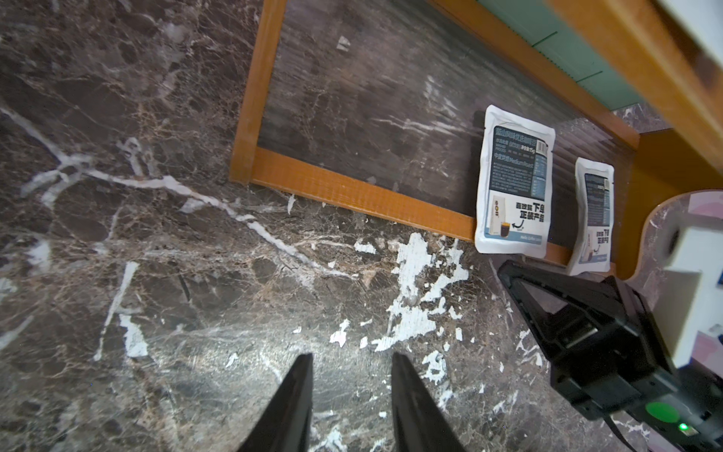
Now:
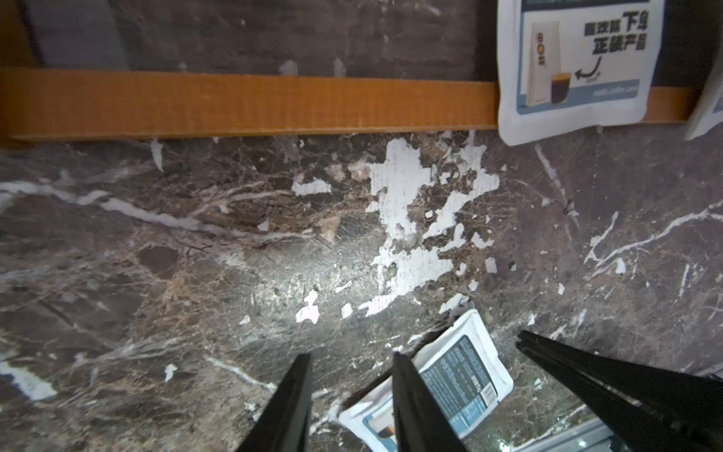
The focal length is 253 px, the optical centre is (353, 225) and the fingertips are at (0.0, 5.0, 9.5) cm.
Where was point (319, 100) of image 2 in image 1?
[392, 202]
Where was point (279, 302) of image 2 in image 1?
[323, 322]
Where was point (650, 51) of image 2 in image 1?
[546, 224]
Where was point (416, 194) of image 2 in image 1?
[421, 269]
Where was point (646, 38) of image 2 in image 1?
[544, 217]
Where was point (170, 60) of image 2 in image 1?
[317, 160]
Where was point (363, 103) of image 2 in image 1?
[412, 210]
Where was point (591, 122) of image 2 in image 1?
[519, 251]
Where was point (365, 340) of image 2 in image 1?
[370, 372]
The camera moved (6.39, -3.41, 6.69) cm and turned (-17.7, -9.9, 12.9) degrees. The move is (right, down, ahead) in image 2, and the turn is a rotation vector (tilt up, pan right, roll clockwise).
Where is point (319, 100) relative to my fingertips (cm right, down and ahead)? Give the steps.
In image 1: (392, 202)
Lens distortion: small
Without the rotation = (392, 202) rotated by (17.7, 9.9, -12.9) degrees = (427, 101)
Parallax in x = 427 - 319 = 108 px
Pixels from centre = 427 - 353 = 74 px
Depth = (focal length * move right - pixels from centre * move ahead) / parallax = (253 * 6.39 - 74 * 6.69) / 108 = (1616.67 - 495.06) / 108 = 1121.61 / 108 = 10.4 cm
Right of the camera: about -1.4 cm
Down from the camera: about -4.8 cm
From the fingertips = (right, down, depth) - fingertips = (-1.4, -4.8, 10.4) - (0.0, 5.0, 9.5) = (-1.4, -9.8, 0.9) cm
Is that point where the fingertips would close? no
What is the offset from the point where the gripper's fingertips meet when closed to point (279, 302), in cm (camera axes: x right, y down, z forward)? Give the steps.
In image 1: (323, 322)
Lens distortion: small
Without the rotation = (323, 322) rotated by (17.7, 9.9, -12.9) degrees = (380, 239)
Parallax in x = 380 - 279 = 101 px
Pixels from centre = 380 - 353 = 27 px
Depth = (focal length * move right - pixels from centre * move ahead) / parallax = (253 * 6.39 - 27 * 6.69) / 101 = (1616.67 - 180.63) / 101 = 1436.04 / 101 = 14.2 cm
Right of the camera: about -4.2 cm
Down from the camera: about 4.1 cm
From the fingertips = (right, down, depth) - fingertips = (-4.2, 4.1, 14.2) - (0.0, 5.0, 9.5) = (-4.2, -0.9, 4.7) cm
Is that point where the fingertips would close? no
